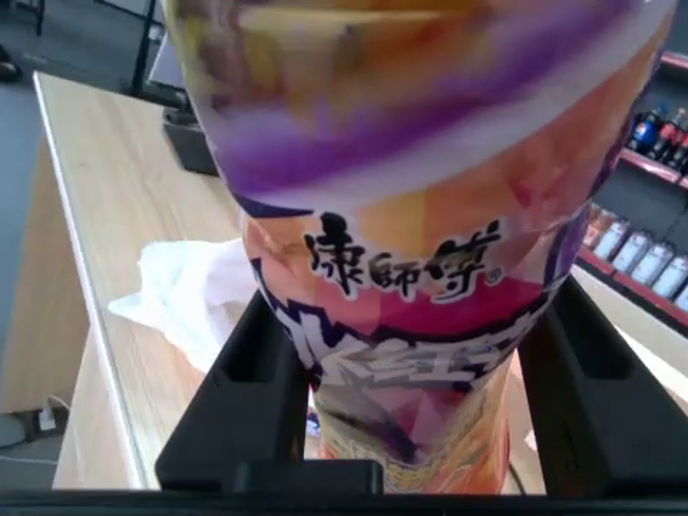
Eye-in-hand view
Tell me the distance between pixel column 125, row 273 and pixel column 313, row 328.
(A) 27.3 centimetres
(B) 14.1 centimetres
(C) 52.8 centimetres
C
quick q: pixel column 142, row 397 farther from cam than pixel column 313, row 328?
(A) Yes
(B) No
A
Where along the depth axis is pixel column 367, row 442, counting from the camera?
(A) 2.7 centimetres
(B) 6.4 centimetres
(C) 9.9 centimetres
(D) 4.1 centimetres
C
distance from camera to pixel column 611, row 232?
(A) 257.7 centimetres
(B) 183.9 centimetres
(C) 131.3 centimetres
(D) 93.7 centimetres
B
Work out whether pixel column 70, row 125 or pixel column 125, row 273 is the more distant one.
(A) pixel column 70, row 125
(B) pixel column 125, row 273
A
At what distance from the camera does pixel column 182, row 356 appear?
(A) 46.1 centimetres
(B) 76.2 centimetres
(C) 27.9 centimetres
A
